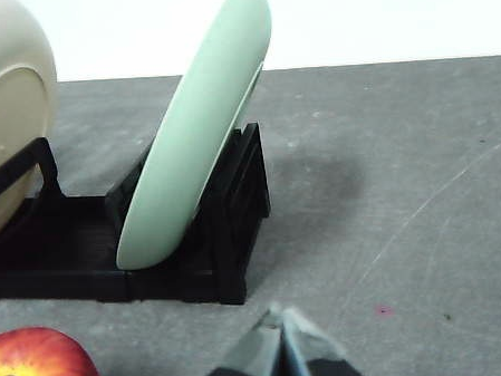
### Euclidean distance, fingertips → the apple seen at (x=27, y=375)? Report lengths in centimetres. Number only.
13.8

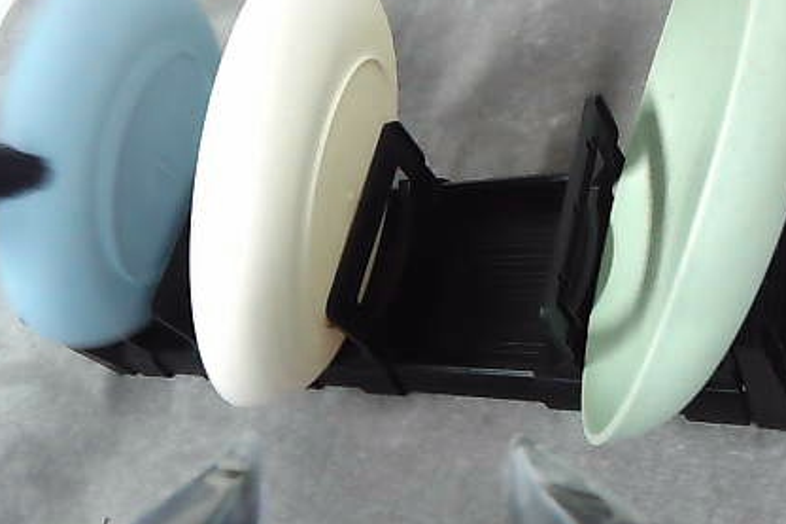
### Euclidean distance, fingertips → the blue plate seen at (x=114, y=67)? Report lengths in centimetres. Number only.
29.1

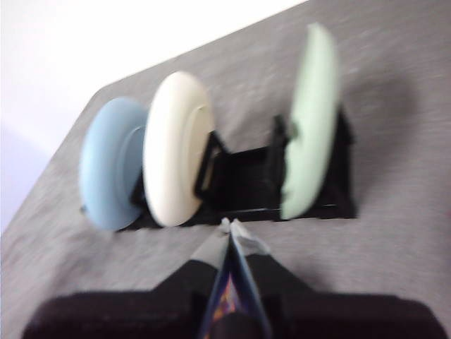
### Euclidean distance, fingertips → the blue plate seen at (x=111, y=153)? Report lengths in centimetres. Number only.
32.0

